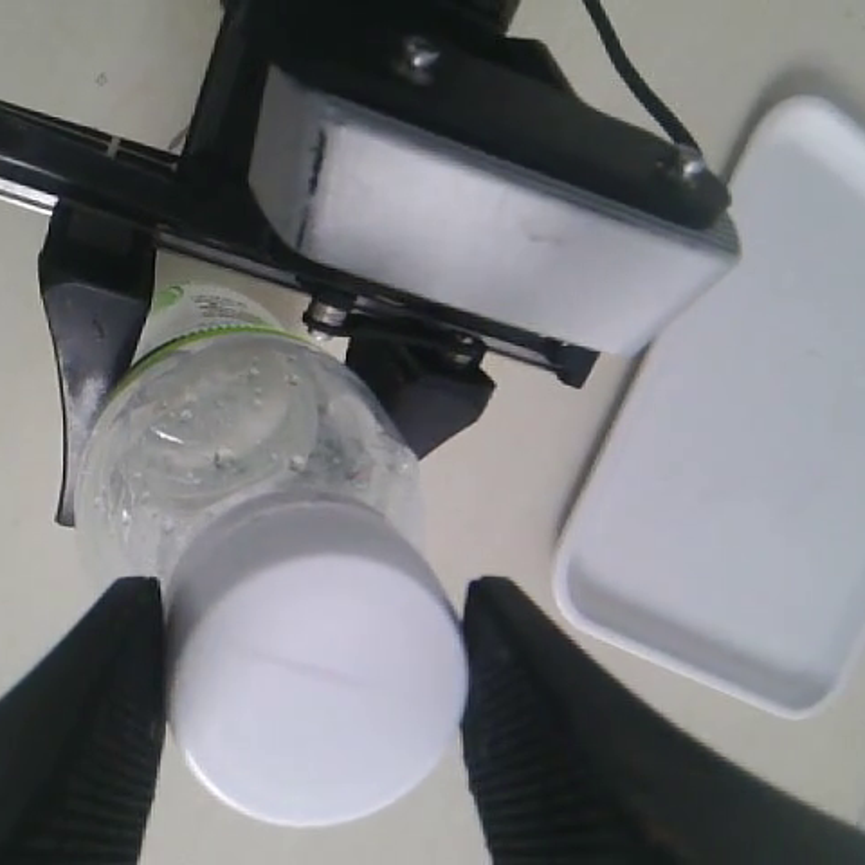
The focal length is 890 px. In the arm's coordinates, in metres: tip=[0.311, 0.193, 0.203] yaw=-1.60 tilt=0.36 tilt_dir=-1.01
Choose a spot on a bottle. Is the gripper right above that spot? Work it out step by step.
Bottle: at (249, 476)
Going straight down, the gripper lands at: (316, 647)
Gap right in the image: about -0.001 m
Gap up in the image: about 0.017 m
Image right, in the arm's axes = (cos(yaw), sin(yaw)) = (cos(-1.60), sin(-1.60)) = (-0.029, -1.000)
Image up, in the arm's axes = (-sin(yaw), cos(yaw)) = (1.000, -0.029)
Move = gap right * image right + gap up * image up = -0.001 * (-0.029, -1.000) + 0.017 * (1.000, -0.029) = (0.017, 0.001) m
Target = tip + move = (0.311, 0.193) + (0.017, 0.001) = (0.328, 0.194) m
Length of the move = sqrt(0.017^2 + 0.001^2) = 0.017 m
Lined up (within 0.02 m)? 0.017 < 0.02, so yes
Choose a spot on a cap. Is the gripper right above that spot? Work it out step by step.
Cap: at (318, 685)
Going straight down, the gripper lands at: (316, 647)
Gap right in the image: about -0.004 m
Gap up in the image: about 0.002 m
Image right, in the arm's axes = (cos(yaw), sin(yaw)) = (cos(-1.60), sin(-1.60)) = (-0.029, -1.000)
Image up, in the arm's axes = (-sin(yaw), cos(yaw)) = (1.000, -0.029)
Move = gap right * image right + gap up * image up = -0.004 * (-0.029, -1.000) + 0.002 * (1.000, -0.029) = (0.002, 0.004) m
Target = tip + move = (0.311, 0.193) + (0.002, 0.004) = (0.313, 0.197) m
Length of the move = sqrt(0.002^2 + 0.004^2) = 0.004 m
Lined up (within 0.02 m)? 0.004 < 0.02, so yes
